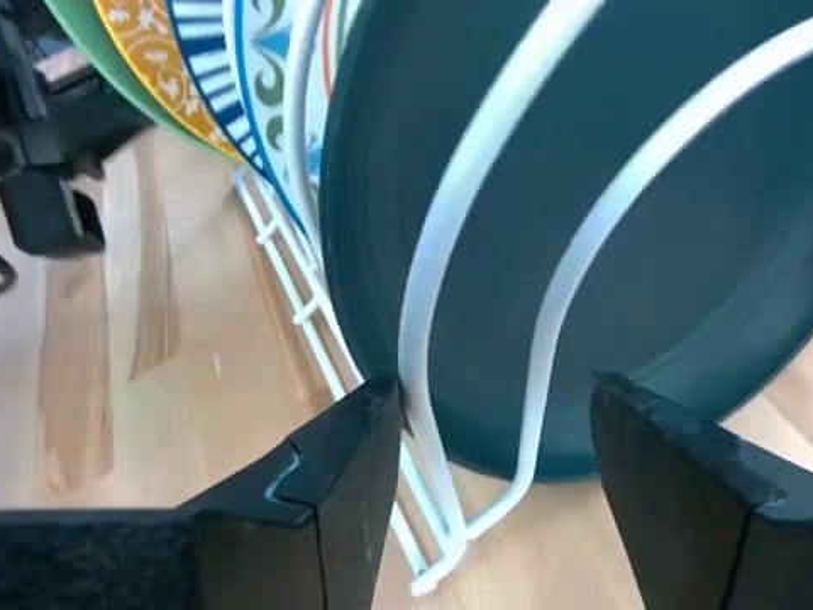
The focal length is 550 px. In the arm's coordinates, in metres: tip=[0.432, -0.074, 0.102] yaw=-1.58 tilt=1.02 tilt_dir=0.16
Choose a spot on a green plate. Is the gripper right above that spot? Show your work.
Green plate: pixel (90, 33)
Where the gripper would land: (572, 527)
Error right in the image ≈ -0.135 m
Error up in the image ≈ 0.136 m
Image right, in the arm's axes = (cos(yaw), sin(yaw)) = (cos(-1.58), sin(-1.58)) = (-0.009, -1.000)
Image up, in the arm's axes = (-sin(yaw), cos(yaw)) = (1.000, -0.009)
Move = error right × image right + error up × image up = -0.135 × (-0.009, -1.000) + 0.136 × (1.000, -0.009) = (0.137, 0.134) m
Target = tip + move = (0.432, -0.074) + (0.137, 0.134) = (0.569, 0.060) m
Length of the move = √(0.137² + 0.134²) = 0.192 m
Lined up (within 0.02 m)? 0.192 ≥ 0.02, so no
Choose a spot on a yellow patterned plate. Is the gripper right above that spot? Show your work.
Yellow patterned plate: pixel (185, 107)
Where the gripper would land: (572, 527)
Error right in the image ≈ -0.124 m
Error up in the image ≈ 0.138 m
Image right, in the arm's axes = (cos(yaw), sin(yaw)) = (cos(-1.58), sin(-1.58)) = (-0.009, -1.000)
Image up, in the arm's axes = (-sin(yaw), cos(yaw)) = (1.000, -0.009)
Move = error right × image right + error up × image up = -0.124 × (-0.009, -1.000) + 0.138 × (1.000, -0.009) = (0.139, 0.123) m
Target = tip + move = (0.432, -0.074) + (0.139, 0.123) = (0.571, 0.049) m
Length of the move = √(0.139² + 0.123²) = 0.186 m
Lined up (within 0.02 m)? 0.186 ≥ 0.02, so no
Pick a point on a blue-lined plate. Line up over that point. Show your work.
Blue-lined plate: pixel (200, 26)
Where the gripper would land: (572, 527)
Error right in the image ≈ -0.103 m
Error up in the image ≈ 0.147 m
Image right, in the arm's axes = (cos(yaw), sin(yaw)) = (cos(-1.58), sin(-1.58)) = (-0.009, -1.000)
Image up, in the arm's axes = (-sin(yaw), cos(yaw)) = (1.000, -0.009)
Move = error right × image right + error up × image up = -0.103 × (-0.009, -1.000) + 0.147 × (1.000, -0.009) = (0.148, 0.102) m
Target = tip + move = (0.432, -0.074) + (0.148, 0.102) = (0.580, 0.028) m
Length of the move = √(0.148² + 0.102²) = 0.180 m
Already lined up (within 0.02 m)? 0.180 ≥ 0.02, so no
